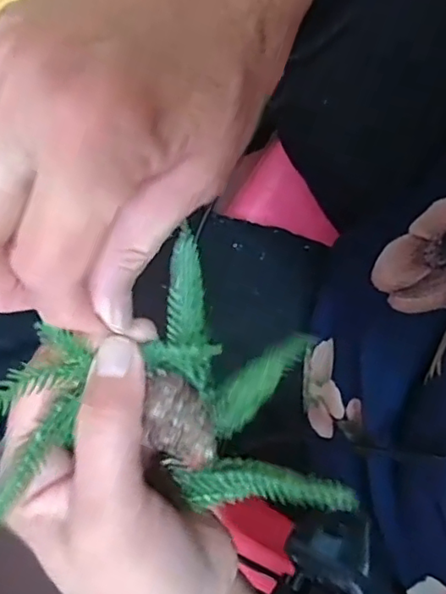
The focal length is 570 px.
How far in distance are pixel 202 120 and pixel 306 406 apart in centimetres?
26.6

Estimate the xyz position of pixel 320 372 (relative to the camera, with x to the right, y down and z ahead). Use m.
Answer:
(0.059, 0.047, 0.373)

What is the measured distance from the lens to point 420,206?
469 mm

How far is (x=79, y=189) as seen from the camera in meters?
0.135

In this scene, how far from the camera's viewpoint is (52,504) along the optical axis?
0.616ft

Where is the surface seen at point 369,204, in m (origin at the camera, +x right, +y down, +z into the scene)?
(0.116, -0.076, 0.475)

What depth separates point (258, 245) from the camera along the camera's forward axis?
431 mm

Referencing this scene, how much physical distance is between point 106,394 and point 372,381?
19.7cm

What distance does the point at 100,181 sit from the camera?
0.134 metres

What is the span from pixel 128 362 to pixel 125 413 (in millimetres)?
16

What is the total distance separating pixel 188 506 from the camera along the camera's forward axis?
8.50 inches

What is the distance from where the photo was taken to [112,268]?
0.557 feet

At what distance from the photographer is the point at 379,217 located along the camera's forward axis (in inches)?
18.57

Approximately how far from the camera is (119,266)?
0.170 metres

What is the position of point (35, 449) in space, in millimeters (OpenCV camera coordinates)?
(-62, 49, 184)

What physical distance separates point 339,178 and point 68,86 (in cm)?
37.8
